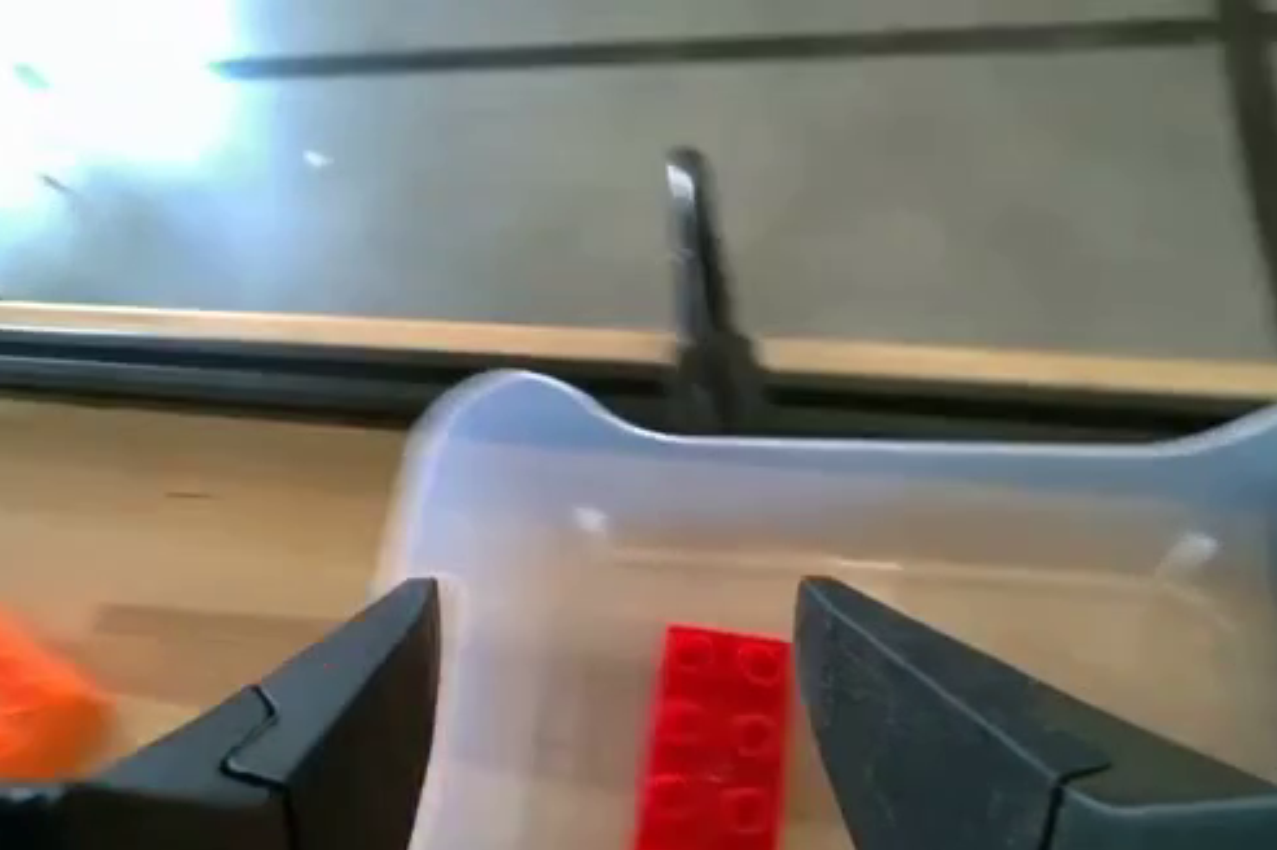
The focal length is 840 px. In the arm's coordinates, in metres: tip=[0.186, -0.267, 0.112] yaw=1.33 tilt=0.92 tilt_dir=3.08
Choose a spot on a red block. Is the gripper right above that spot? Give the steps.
Red block: at (713, 781)
Going straight down, the gripper lands at: (689, 759)
Offset right in the image ≈ 0.004 m
Offset up in the image ≈ -0.004 m
Image right, in the arm's axes = (cos(yaw), sin(yaw)) = (cos(1.33), sin(1.33)) = (0.238, 0.971)
Image up, in the arm's axes = (-sin(yaw), cos(yaw)) = (-0.971, 0.238)
Move = offset right * image right + offset up * image up = 0.004 * (0.238, 0.971) + (-0.004) * (-0.971, 0.238) = (0.005, 0.003) m
New position = tip + move = (0.186, -0.267) + (0.005, 0.003) = (0.191, -0.264) m
Length of the move = sqrt(0.005^2 + 0.003^2) = 0.006 m
Lined up (within 0.02 m)? 0.006 < 0.02, so yes
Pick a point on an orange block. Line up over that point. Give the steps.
Orange block: at (3, 700)
Going straight down, the gripper lands at: (689, 759)
Offset right in the image ≈ -0.191 m
Offset up in the image ≈ 0.023 m
Image right, in the arm's axes = (cos(yaw), sin(yaw)) = (cos(1.33), sin(1.33)) = (0.238, 0.971)
Image up, in the arm's axes = (-sin(yaw), cos(yaw)) = (-0.971, 0.238)
Move = offset right * image right + offset up * image up = -0.191 * (0.238, 0.971) + 0.023 * (-0.971, 0.238) = (-0.068, -0.180) m
New position = tip + move = (0.186, -0.267) + (-0.068, -0.180) = (0.118, -0.447) m
Length of the move = sqrt((-0.068)^2 + (-0.180)^2) = 0.192 m
Lined up to begin with (within 0.02 m)? 0.192 >= 0.02, so no
